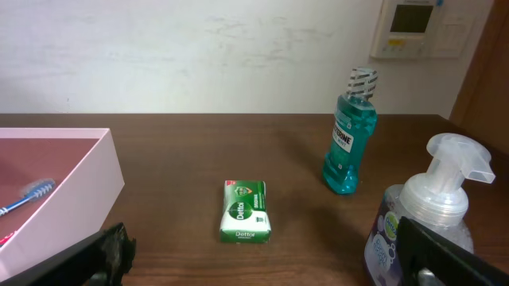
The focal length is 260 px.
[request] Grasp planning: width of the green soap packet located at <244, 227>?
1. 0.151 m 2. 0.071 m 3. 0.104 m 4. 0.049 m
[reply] 4
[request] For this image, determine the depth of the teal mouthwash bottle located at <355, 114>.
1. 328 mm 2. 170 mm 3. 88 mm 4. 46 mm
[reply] 1
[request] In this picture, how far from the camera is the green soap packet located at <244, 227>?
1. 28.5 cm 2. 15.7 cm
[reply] 1
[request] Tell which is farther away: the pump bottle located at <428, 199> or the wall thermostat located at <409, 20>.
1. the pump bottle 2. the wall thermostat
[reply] 2
